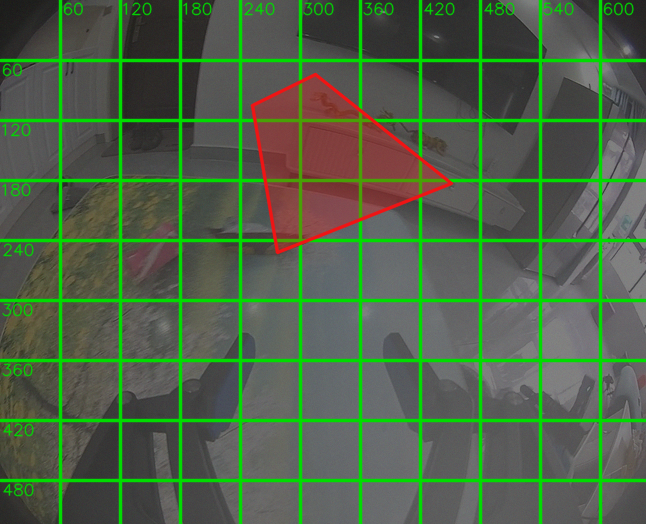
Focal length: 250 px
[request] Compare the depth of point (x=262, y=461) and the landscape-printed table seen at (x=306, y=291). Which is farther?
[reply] landscape-printed table seen at (x=306, y=291)
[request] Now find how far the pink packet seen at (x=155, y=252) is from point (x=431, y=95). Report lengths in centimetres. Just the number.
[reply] 161.0
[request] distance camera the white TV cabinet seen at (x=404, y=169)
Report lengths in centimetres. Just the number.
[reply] 121.6
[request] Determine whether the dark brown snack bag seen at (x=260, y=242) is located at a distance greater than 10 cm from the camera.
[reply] yes
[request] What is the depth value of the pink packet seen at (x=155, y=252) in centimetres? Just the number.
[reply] 21.6
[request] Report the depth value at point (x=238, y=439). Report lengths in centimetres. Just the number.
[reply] 15.5
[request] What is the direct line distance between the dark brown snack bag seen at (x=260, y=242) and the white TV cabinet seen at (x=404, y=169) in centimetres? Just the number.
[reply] 120.0
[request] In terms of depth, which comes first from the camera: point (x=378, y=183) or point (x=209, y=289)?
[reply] point (x=209, y=289)
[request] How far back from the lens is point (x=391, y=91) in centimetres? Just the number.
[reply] 110.0
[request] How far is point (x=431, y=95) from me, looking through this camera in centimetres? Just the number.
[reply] 110.7
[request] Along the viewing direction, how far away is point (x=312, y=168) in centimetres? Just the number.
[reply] 118.0
